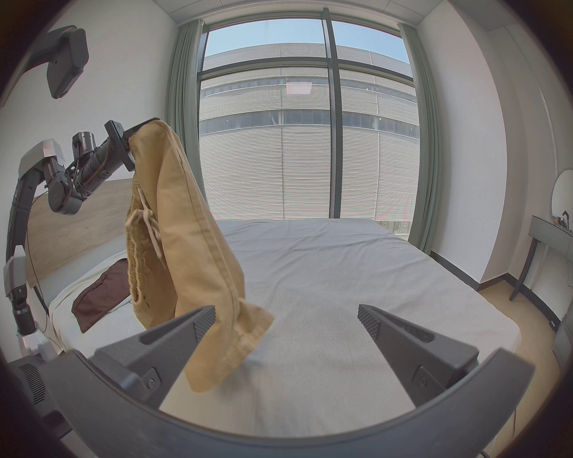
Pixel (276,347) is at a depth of thirty-one centimetres.
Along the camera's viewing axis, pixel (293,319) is thirty-nine centimetres out.
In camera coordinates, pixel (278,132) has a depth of one hundred thirty-six centimetres.
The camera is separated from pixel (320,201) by one hundred fifty-five centimetres.
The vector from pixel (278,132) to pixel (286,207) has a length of seventy-five centimetres.
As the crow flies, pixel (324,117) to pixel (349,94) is thirty-seven centimetres.
